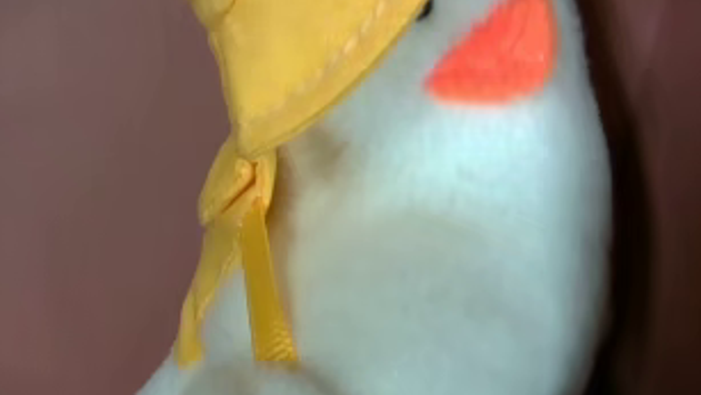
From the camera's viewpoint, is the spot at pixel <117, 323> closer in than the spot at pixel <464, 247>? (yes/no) No
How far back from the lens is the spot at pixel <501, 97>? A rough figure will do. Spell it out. Eighty-seven millimetres
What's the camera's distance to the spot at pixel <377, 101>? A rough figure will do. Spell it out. Eighty-eight millimetres
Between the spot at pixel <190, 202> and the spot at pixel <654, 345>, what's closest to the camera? The spot at pixel <654, 345>
